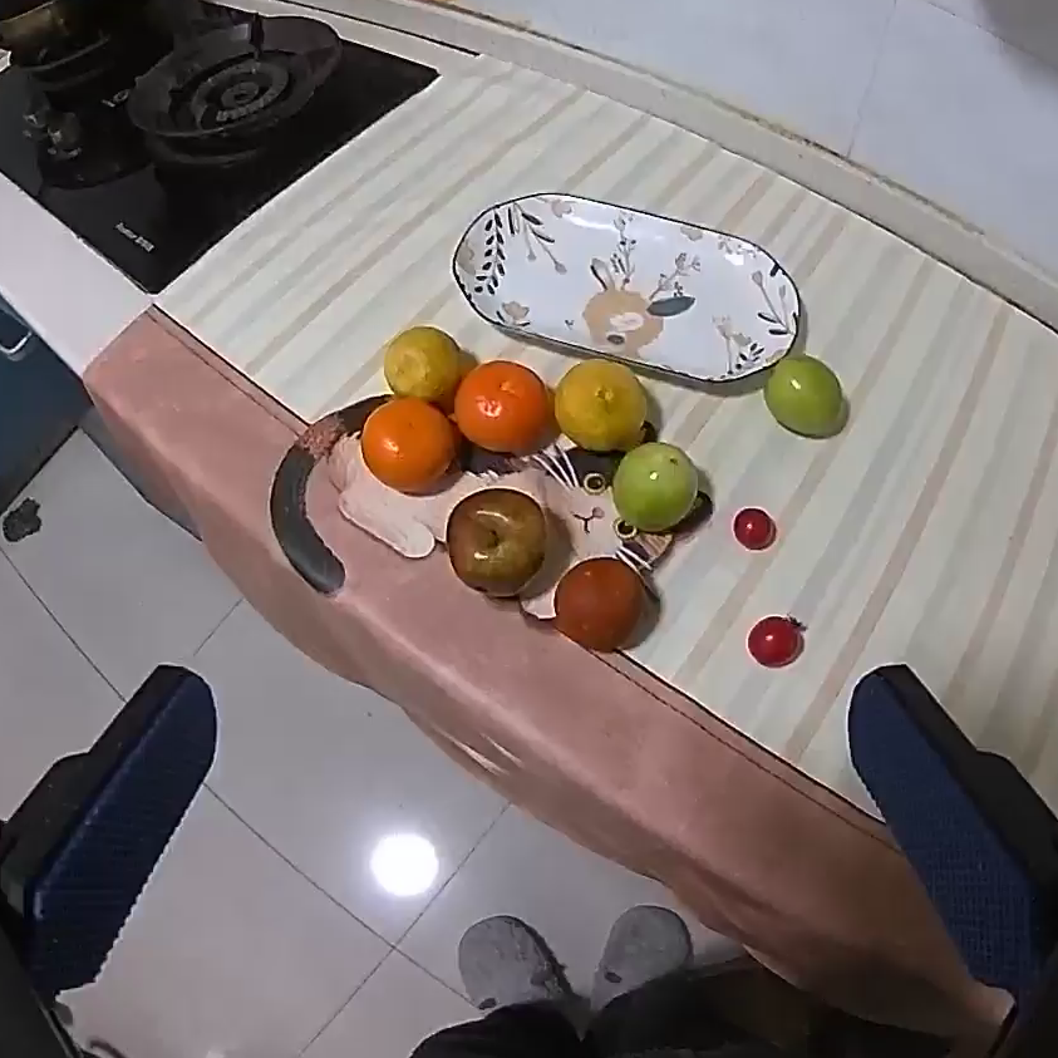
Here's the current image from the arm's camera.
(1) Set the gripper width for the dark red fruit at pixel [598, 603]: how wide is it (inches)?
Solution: About 2 in, judging by the image.
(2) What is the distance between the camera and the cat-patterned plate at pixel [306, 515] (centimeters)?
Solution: 52 cm.
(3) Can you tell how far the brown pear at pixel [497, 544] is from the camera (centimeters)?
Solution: It's 45 cm away.
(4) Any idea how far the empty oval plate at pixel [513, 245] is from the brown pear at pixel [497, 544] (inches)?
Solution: Close to 11 in.
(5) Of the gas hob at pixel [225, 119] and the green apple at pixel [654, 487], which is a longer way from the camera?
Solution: The gas hob, it's more distant.
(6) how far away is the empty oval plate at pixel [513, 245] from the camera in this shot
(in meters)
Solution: I'd estimate 0.63 m.
